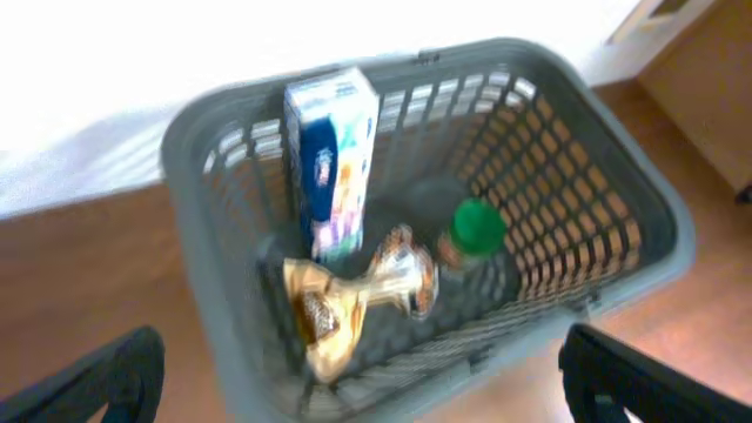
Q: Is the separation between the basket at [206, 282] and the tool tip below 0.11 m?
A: Nope.
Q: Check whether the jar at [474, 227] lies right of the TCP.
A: Yep.
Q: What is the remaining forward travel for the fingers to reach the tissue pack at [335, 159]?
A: About 28 cm, forward only.
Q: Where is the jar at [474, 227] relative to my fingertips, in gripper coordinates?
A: The TCP reaches the jar at [474, 227] after a tool-frame translation of 12 cm right, 16 cm down and 35 cm forward.
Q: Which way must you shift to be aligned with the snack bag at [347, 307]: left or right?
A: From what I can see, left.
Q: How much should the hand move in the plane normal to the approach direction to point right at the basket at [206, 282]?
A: In the gripper frame, pointing the fingers straight at the basket at [206, 282] calls for a shift of 12 cm left and 9 cm down.
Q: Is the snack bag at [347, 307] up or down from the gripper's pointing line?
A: In the gripper's frame, pointing straight at the snack bag at [347, 307] requires the gripper to move down.
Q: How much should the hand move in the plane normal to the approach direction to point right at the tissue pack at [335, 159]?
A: It's 4 cm left and 4 cm down in the gripper's frame.
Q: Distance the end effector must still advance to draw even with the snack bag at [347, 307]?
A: 32 cm.
